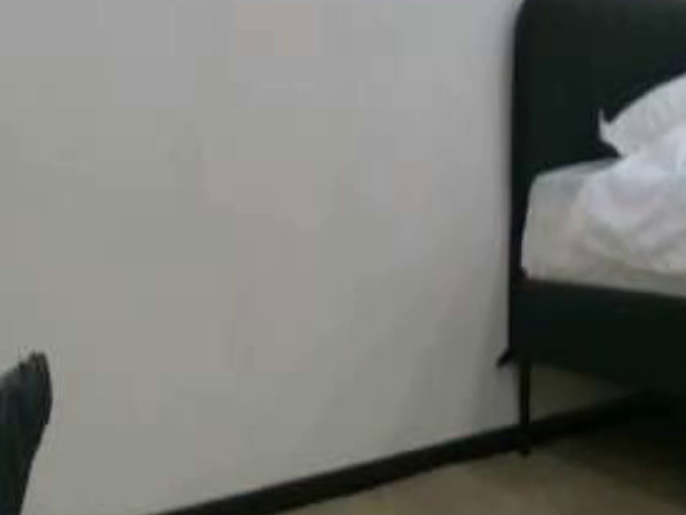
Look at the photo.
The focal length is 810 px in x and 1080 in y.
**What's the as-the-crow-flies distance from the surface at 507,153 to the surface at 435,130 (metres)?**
approx. 0.221 m

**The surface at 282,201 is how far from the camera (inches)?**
approx. 66.1 in

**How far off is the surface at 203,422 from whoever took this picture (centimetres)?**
approx. 158.8 cm

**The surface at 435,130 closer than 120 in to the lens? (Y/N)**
Y

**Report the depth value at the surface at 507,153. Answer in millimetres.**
approx. 1995 mm

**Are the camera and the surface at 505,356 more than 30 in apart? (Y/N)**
Y

